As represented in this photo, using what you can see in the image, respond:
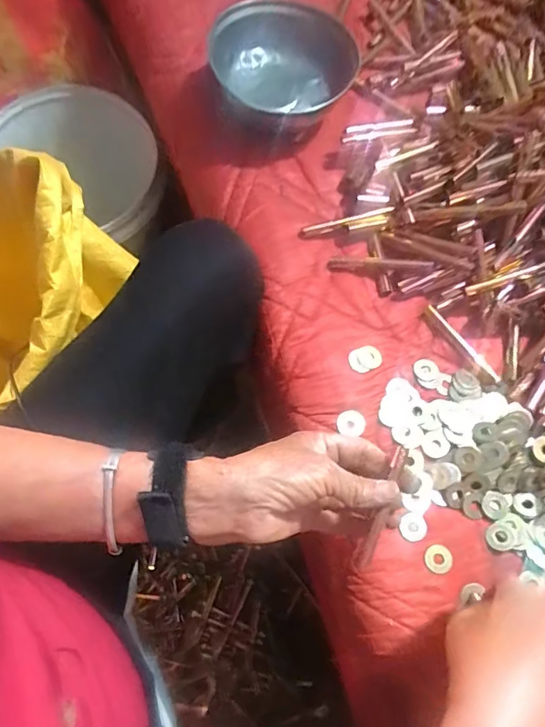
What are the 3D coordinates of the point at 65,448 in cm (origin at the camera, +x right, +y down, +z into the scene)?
(-14.0, 5.9, 31.4)

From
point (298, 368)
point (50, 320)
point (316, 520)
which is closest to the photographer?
point (316, 520)

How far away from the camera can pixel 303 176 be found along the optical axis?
0.515m

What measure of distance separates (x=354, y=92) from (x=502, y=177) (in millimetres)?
184

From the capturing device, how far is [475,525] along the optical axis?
1.305ft

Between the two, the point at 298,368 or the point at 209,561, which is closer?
the point at 298,368

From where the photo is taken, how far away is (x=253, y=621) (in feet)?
2.072

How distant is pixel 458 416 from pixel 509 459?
0.052 meters

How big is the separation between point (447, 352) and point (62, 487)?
13.62 inches

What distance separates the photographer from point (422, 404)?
16.95 inches

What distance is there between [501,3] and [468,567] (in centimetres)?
62.0

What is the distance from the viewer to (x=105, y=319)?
0.424 m

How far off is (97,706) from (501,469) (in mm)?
353

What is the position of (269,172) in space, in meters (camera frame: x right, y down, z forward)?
(-0.005, -0.183, 0.512)

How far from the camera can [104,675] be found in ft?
1.017

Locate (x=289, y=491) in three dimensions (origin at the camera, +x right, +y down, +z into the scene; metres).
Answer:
(0.011, 0.082, 0.299)

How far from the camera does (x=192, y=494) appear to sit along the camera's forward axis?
0.292 m

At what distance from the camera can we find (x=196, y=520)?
11.59 inches

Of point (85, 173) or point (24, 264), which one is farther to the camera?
point (85, 173)

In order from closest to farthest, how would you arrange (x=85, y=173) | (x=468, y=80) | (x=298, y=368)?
(x=298, y=368) < (x=468, y=80) < (x=85, y=173)

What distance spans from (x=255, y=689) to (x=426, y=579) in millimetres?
415

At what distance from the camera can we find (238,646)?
624 millimetres

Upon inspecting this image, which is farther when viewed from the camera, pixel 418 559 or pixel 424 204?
pixel 424 204
